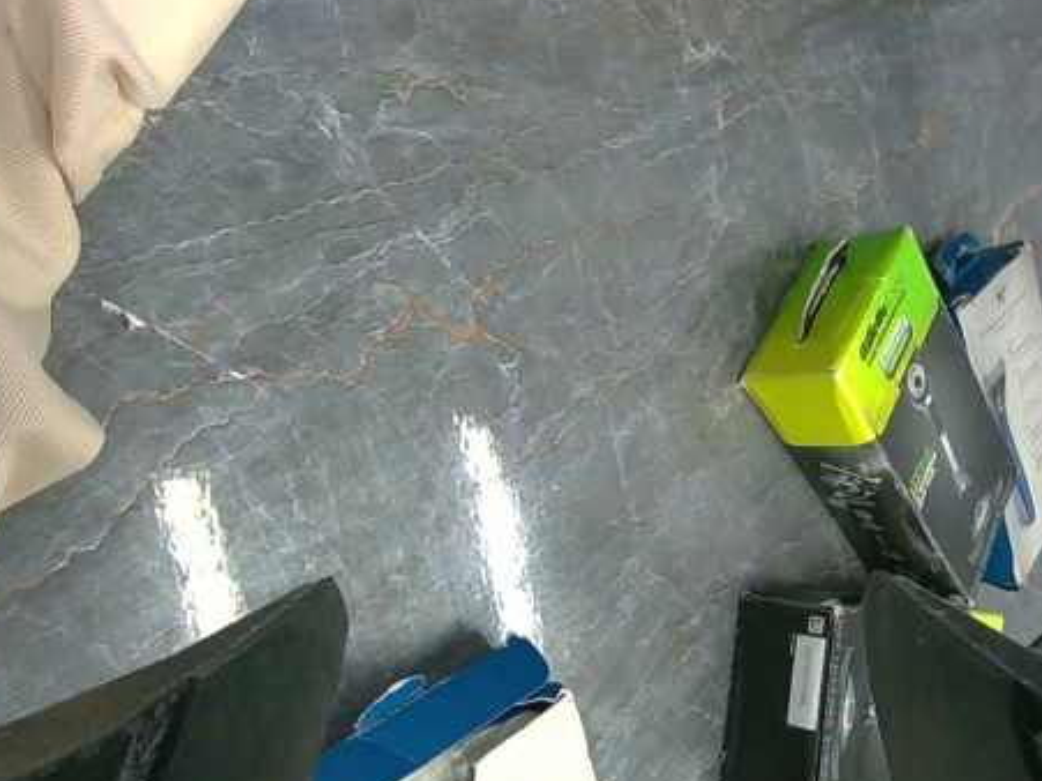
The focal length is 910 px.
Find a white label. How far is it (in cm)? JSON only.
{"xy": [807, 687], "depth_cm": 39.8}
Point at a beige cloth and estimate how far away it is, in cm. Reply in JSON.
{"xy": [21, 47], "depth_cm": 19.8}
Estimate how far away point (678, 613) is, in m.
0.403
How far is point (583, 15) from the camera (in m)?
0.352
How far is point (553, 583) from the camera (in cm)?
35.2
